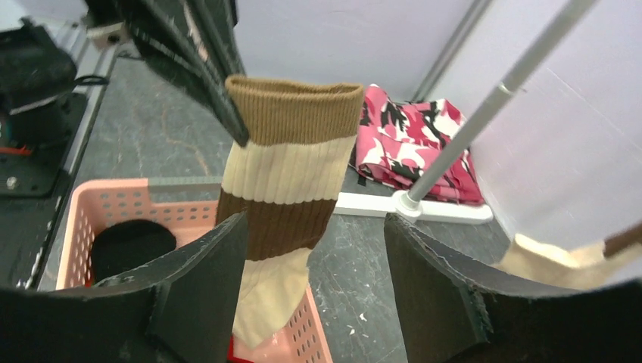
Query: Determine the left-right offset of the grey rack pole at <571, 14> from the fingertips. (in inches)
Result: right by 9.8
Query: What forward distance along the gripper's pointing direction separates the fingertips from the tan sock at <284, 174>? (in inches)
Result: 1.0
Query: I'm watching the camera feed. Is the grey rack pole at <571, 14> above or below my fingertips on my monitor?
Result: above
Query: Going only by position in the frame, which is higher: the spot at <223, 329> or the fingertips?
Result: the fingertips
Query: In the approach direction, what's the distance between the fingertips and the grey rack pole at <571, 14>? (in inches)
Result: 9.7
